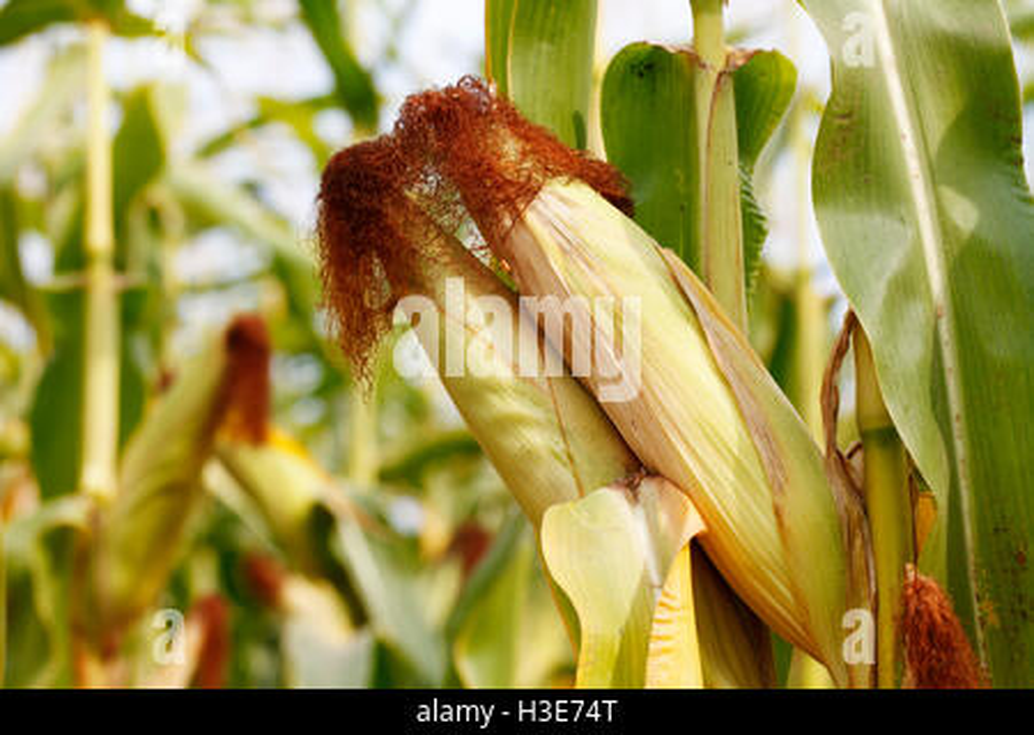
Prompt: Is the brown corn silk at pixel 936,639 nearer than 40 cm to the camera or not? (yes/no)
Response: No.

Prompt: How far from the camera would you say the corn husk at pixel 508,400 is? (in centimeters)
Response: 72.1

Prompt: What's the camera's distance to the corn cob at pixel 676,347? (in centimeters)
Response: 71.0

